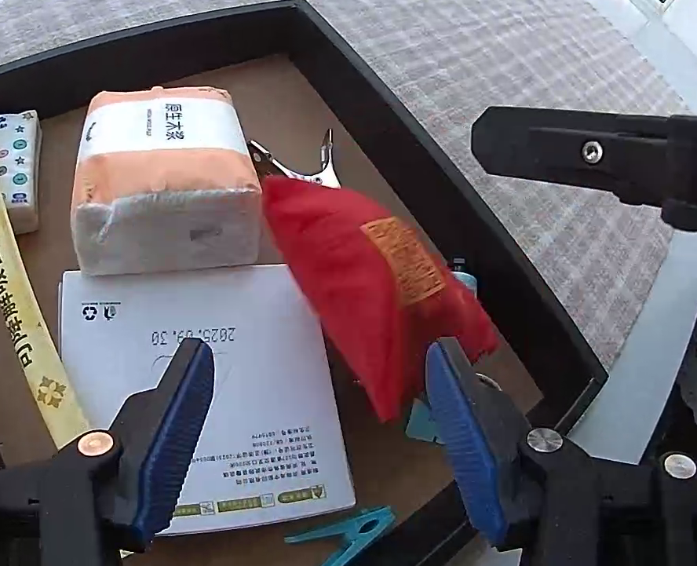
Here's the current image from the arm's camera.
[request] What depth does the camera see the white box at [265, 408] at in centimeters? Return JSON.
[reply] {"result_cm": 20.3}
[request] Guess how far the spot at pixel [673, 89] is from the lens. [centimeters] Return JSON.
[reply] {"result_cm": 69.0}
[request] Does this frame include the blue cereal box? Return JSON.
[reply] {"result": false}
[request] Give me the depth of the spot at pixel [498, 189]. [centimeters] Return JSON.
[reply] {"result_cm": 37.4}
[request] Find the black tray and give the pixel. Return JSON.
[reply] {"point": [391, 125]}
